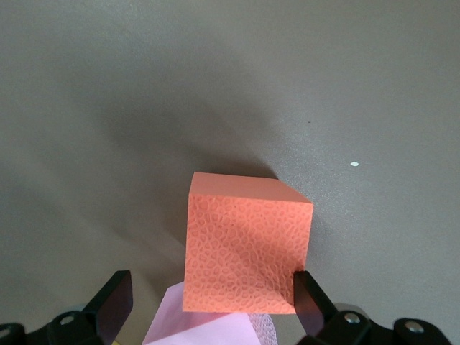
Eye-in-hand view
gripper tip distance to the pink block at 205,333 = 3 centimetres.
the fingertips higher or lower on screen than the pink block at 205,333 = Higher.
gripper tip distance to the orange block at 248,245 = 4 centimetres.
